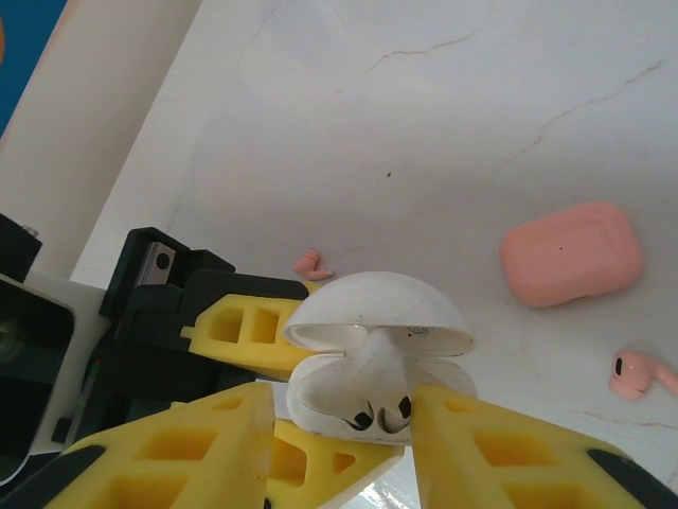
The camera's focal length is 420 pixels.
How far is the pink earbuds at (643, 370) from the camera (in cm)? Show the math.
Real size: about 1.8 cm
Opposite edges: (643, 352), (643, 396)
Size in pixels = 396 - 352 = 44 px
Depth = focal length * real size / size in pixels = 420 * 1.8 / 44 = 17.2 cm
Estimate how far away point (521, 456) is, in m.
0.070
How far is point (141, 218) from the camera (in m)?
0.512
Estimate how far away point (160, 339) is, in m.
0.124
